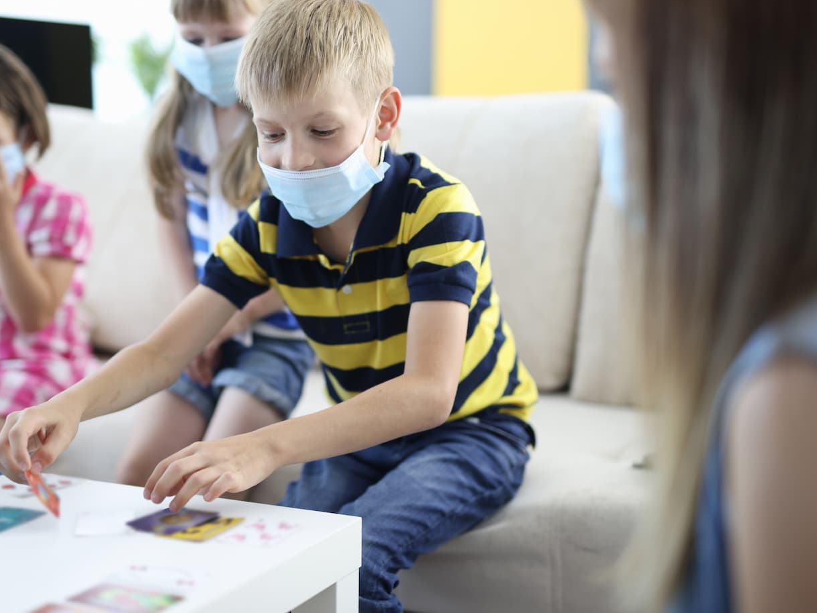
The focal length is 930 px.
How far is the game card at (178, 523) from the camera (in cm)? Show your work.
Endpoints: (128, 522), (212, 521)
Real size ≈ 7.7 cm
Size in the image = sqrt((212 - 128)^2 + (522 - 521)^2) = 84 px
Depth = focal length * real size / size in the image = 930 * 7.7 / 84 = 85.2 cm
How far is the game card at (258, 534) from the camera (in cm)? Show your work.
Endpoints: (215, 541), (301, 527)
Real size ≈ 7.6 cm
Size in the image = sqrt((301 - 215)^2 + (541 - 527)^2) = 87 px
Depth = focal length * real size / size in the image = 930 * 7.6 / 87 = 81.2 cm
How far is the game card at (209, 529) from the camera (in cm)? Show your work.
Endpoints: (173, 539), (242, 517)
Real size ≈ 6.4 cm
Size in the image = sqrt((242 - 173)^2 + (539 - 517)^2) = 72 px
Depth = focal length * real size / size in the image = 930 * 6.4 / 72 = 82.7 cm
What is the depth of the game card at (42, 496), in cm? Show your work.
Endpoints: (25, 471), (60, 514)
Real size ≈ 5.2 cm
Size in the image = sqrt((60 - 25)^2 + (514 - 471)^2) = 55 px
Depth = focal length * real size / size in the image = 930 * 5.2 / 55 = 87.9 cm
